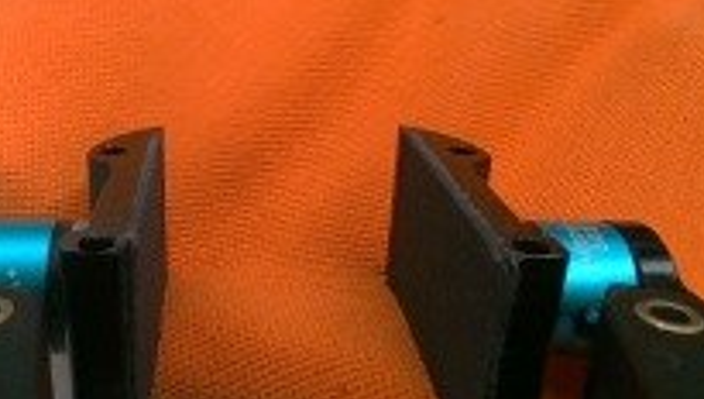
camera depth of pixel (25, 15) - 4.5in
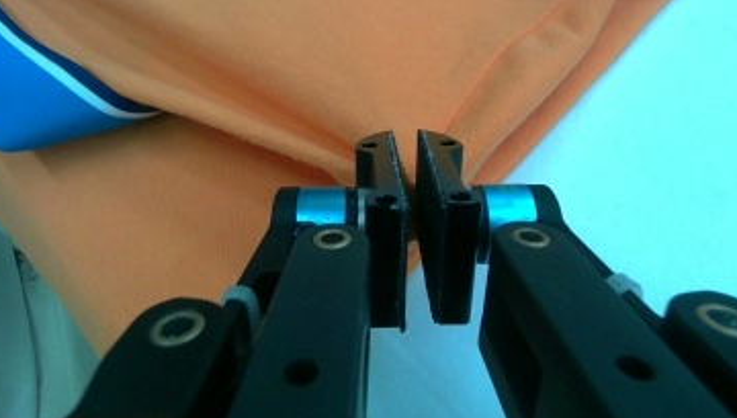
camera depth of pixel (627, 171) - 5.5in
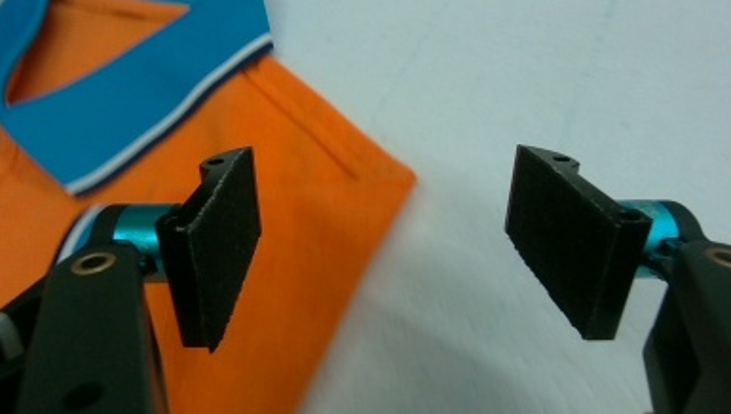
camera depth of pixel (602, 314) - 3.1in
